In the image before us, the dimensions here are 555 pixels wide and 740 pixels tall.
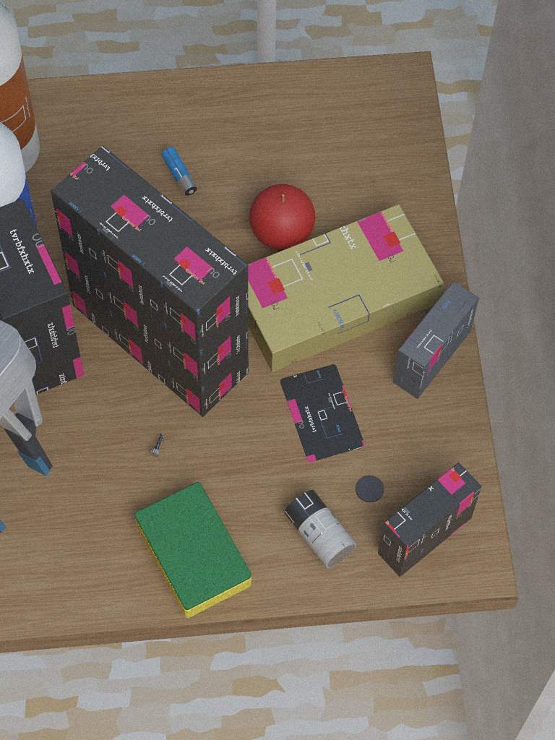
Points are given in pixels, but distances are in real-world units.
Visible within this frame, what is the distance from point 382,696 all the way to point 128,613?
88.9 centimetres

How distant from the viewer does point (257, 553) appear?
1.52 meters

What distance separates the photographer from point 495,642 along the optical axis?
6.635 ft

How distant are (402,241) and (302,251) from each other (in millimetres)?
93

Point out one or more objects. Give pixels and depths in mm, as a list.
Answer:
- battery (179, 171): 1672 mm
- sponge (193, 549): 1492 mm

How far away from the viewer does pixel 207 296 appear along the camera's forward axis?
55.05 inches

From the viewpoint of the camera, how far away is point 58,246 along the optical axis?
1.65 meters

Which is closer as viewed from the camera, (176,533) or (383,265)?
(176,533)

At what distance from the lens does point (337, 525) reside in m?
1.50

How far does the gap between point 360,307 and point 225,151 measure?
232mm

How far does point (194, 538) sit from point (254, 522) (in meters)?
0.06

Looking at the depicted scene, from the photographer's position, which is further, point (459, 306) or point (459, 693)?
point (459, 693)

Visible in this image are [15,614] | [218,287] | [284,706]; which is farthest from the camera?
[284,706]

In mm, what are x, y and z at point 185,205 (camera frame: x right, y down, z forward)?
(-88, -157, 1672)

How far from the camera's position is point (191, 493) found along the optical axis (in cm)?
151.4

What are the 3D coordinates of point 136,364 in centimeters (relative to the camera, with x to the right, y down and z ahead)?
(-12.8, -0.5, 159.9)

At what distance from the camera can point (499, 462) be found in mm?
1901

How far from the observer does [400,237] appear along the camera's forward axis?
63.56 inches
